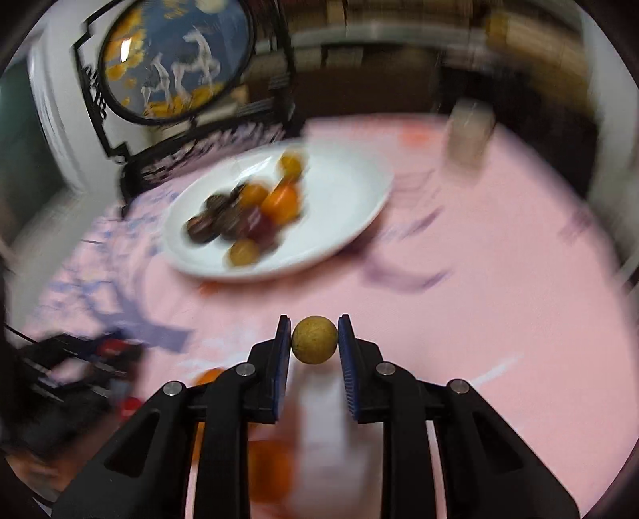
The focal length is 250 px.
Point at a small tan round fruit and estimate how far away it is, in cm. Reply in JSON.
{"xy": [314, 339], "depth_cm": 11.2}
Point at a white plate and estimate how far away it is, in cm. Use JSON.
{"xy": [342, 192], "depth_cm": 27.5}
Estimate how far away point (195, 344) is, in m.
0.171
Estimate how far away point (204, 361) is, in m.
0.160
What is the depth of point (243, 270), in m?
0.169
